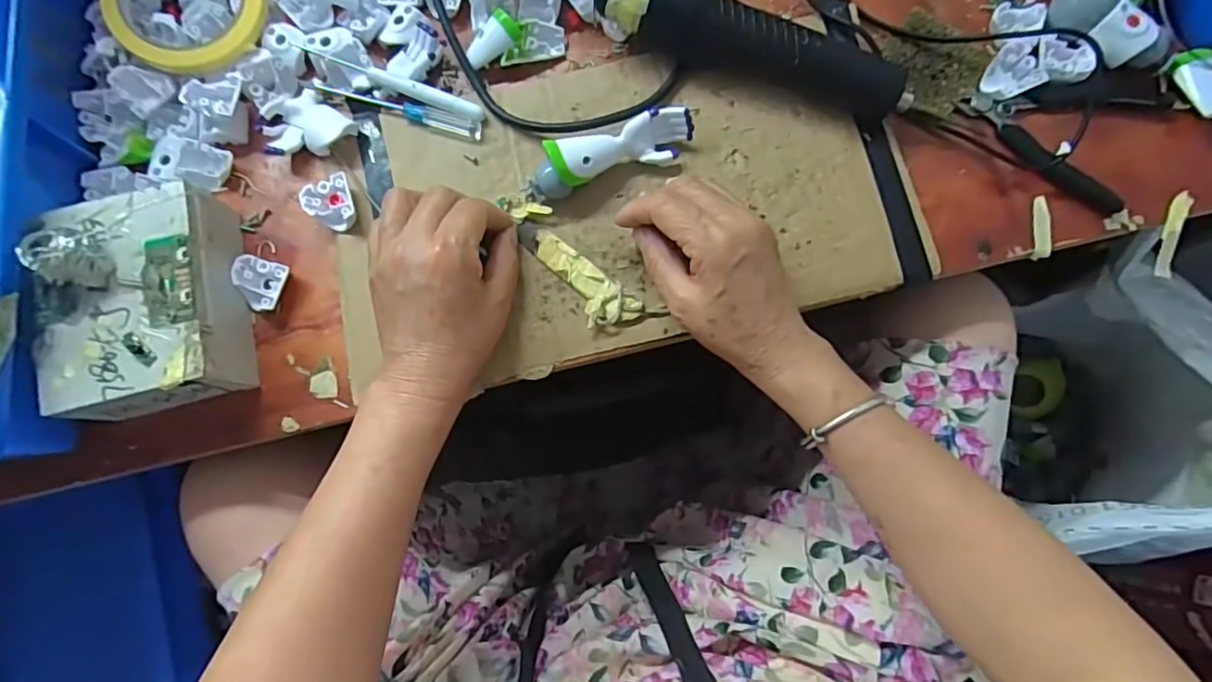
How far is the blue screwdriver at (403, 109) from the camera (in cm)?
39.2
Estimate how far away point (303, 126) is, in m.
0.384
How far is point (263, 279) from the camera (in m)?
0.366
